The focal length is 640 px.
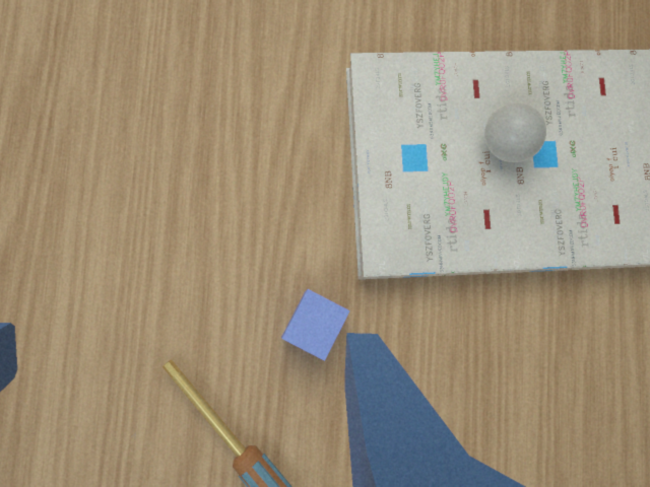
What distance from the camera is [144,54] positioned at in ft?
1.508

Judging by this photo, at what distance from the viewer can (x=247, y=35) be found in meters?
0.468

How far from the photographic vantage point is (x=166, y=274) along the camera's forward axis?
44.1 centimetres

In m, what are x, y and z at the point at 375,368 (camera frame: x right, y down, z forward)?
(0.008, 0.021, 0.106)

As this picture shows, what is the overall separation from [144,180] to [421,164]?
0.195 metres

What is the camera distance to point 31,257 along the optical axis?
435 millimetres

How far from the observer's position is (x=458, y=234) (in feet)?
1.425

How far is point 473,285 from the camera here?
0.458 m

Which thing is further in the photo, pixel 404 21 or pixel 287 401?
pixel 404 21

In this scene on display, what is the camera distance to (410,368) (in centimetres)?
44.7

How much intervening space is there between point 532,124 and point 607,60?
106 millimetres

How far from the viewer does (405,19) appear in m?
0.480

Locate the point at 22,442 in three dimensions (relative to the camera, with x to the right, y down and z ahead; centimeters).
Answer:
(-19.9, 13.2, 41.9)

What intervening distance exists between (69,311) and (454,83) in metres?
0.310

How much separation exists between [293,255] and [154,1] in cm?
21.2
